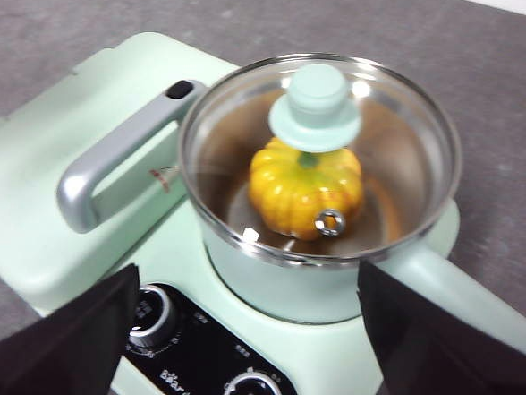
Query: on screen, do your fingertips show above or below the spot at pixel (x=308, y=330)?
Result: above
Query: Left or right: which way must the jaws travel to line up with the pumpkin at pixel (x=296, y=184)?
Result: right
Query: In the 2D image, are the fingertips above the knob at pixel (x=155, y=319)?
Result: yes
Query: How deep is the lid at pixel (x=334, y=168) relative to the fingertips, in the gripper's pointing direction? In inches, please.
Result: 5.9 in
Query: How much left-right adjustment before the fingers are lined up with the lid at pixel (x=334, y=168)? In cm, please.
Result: right by 5.8 cm
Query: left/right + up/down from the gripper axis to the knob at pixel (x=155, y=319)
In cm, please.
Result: left by 5.6 cm, down by 9.5 cm
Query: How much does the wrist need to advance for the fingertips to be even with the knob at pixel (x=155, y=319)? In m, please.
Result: 0.093 m
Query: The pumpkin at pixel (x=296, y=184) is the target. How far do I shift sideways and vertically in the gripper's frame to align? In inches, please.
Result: right by 1.3 in, down by 1.1 in
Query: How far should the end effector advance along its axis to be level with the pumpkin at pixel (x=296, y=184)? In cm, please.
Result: 14.1 cm
